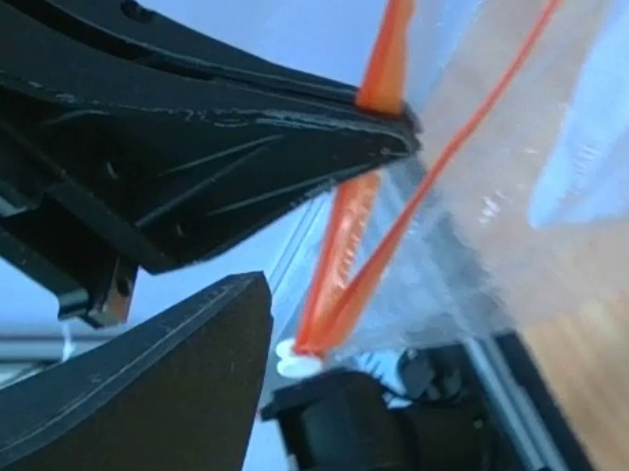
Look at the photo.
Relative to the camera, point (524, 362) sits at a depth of 57.8 centimetres.
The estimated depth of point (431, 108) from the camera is 25.2 centimetres.
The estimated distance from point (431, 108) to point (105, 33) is 8.8 centimetres.
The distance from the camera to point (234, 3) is 70.4 centimetres.
